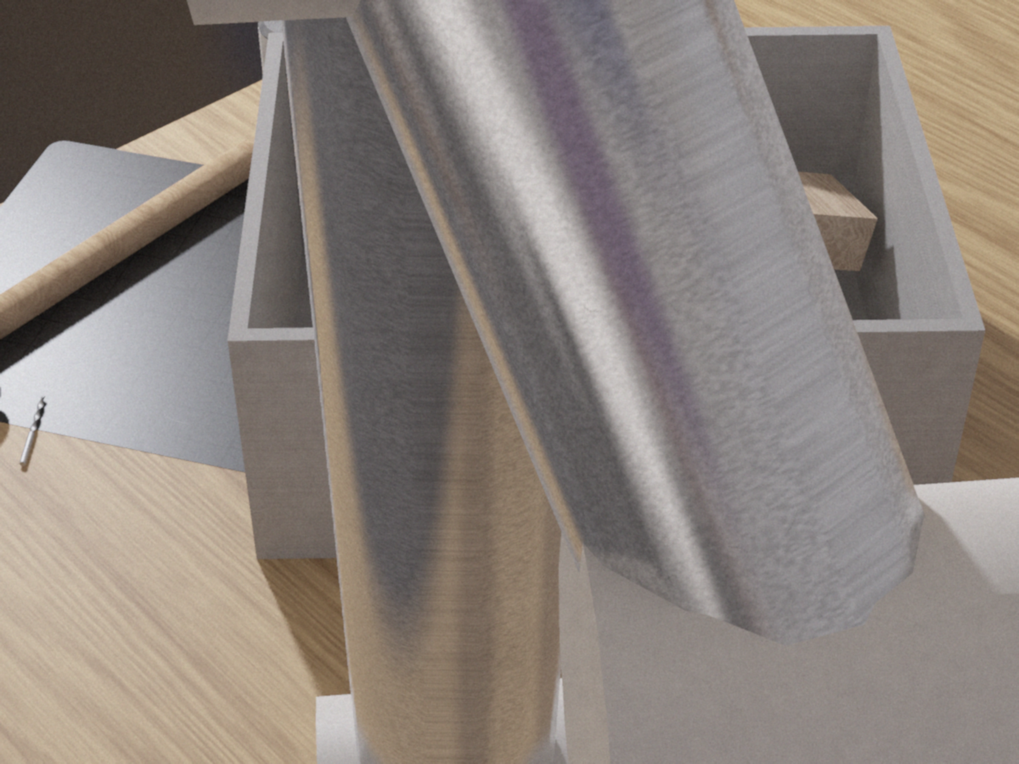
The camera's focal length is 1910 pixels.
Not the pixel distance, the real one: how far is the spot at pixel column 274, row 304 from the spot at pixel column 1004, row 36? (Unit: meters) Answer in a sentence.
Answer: The distance is about 0.70 m.
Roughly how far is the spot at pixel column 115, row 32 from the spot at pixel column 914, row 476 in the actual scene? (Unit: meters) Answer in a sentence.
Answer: They're about 2.38 m apart.
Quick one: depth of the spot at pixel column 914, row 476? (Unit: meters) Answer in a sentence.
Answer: It's 1.08 m away.
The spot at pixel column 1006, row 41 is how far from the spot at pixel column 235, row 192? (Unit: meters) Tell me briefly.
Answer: approx 0.63 m
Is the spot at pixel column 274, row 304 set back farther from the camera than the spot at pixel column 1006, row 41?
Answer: no
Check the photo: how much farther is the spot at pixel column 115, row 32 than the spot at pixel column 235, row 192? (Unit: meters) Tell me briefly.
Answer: 1.81 m behind.
